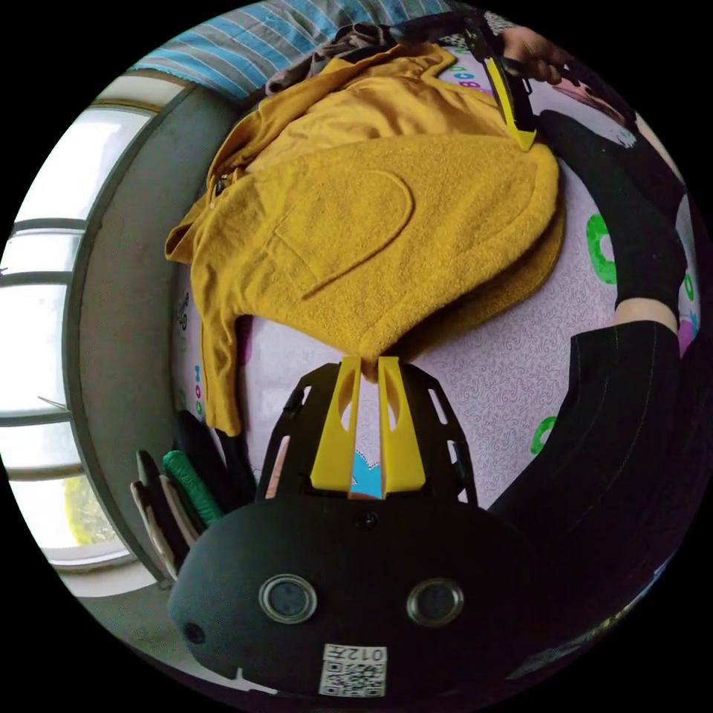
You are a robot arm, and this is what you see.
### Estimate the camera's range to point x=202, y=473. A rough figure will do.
41 cm.

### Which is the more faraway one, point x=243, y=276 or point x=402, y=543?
Point x=243, y=276.

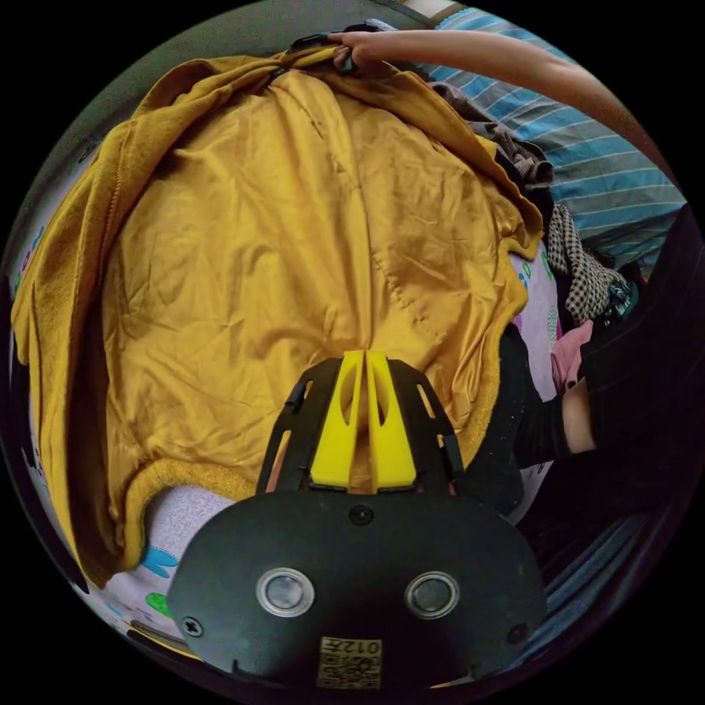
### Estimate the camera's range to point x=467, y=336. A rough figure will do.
19 cm.

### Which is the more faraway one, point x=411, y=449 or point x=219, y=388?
Point x=219, y=388.

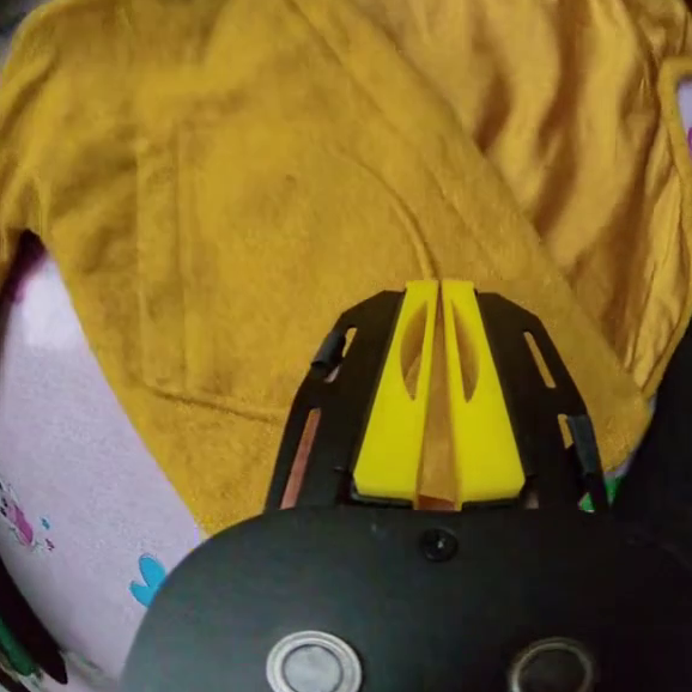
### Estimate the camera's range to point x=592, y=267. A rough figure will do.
18 cm.

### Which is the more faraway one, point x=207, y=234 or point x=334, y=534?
Point x=207, y=234.

